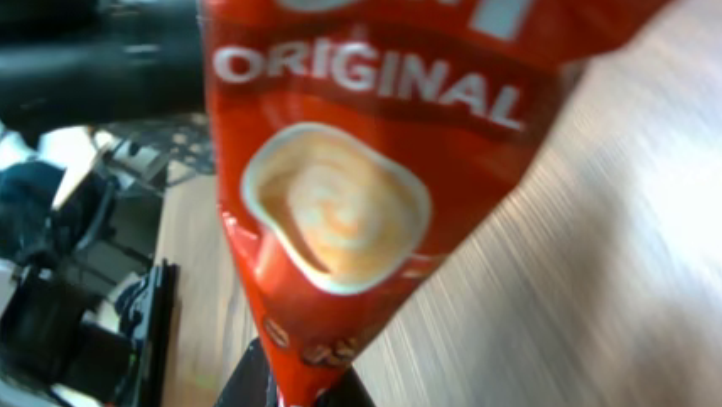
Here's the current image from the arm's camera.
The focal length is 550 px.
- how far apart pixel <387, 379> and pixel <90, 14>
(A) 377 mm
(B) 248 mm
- B
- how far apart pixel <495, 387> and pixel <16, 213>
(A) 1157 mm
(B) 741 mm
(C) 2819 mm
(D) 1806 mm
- C
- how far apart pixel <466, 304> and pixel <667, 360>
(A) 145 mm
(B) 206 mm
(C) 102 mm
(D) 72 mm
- C
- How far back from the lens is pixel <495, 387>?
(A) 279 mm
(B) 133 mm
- A
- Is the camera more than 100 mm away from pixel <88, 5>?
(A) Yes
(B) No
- A
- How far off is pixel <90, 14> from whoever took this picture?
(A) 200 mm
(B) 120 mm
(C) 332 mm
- A
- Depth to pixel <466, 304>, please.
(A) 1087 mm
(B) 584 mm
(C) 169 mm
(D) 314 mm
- D
